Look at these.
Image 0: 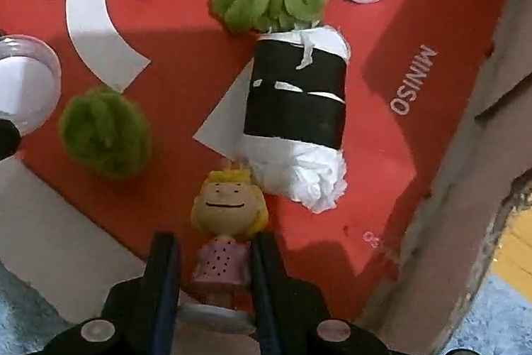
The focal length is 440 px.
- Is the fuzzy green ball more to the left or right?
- Left
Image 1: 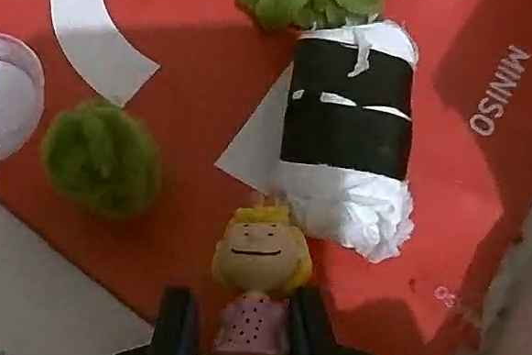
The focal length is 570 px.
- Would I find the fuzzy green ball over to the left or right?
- Left
